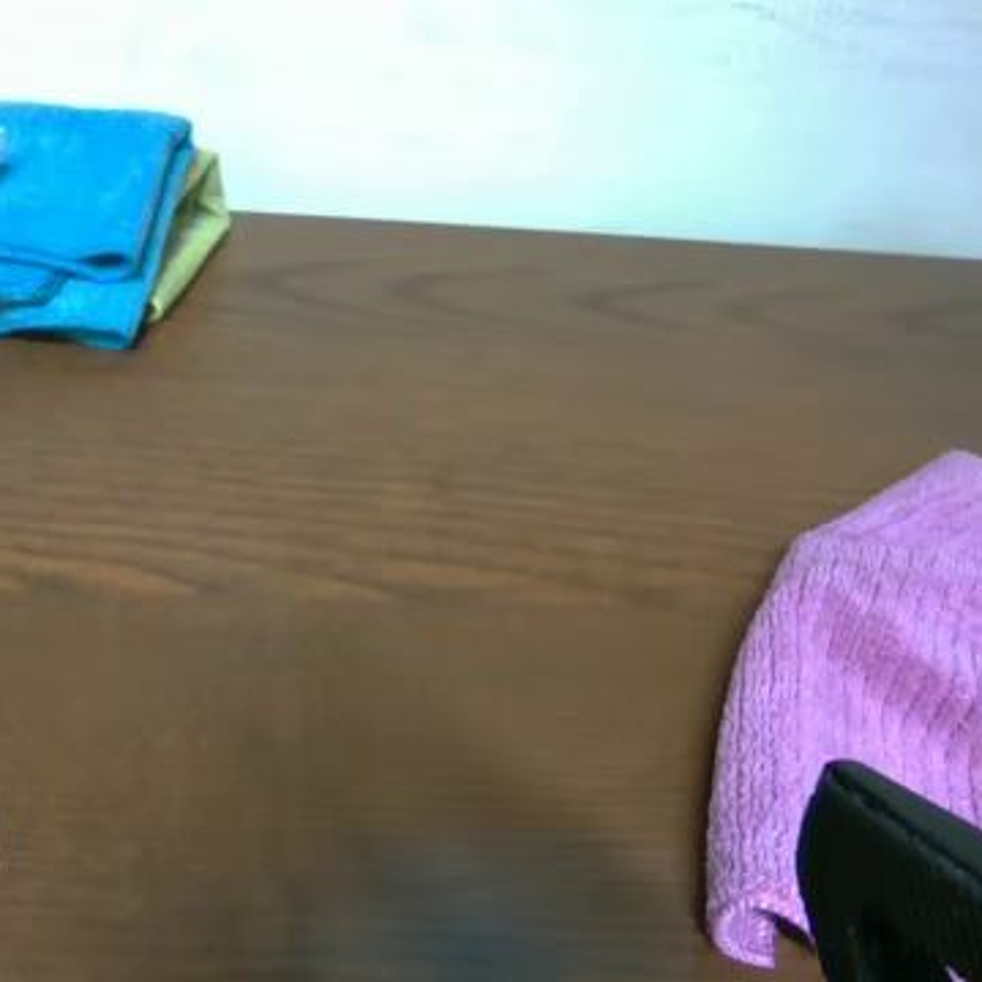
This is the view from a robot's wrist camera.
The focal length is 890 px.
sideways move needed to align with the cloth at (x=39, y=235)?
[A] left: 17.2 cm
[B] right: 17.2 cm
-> [A]
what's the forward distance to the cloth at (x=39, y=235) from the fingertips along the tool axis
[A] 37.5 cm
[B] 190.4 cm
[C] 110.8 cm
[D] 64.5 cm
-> [A]
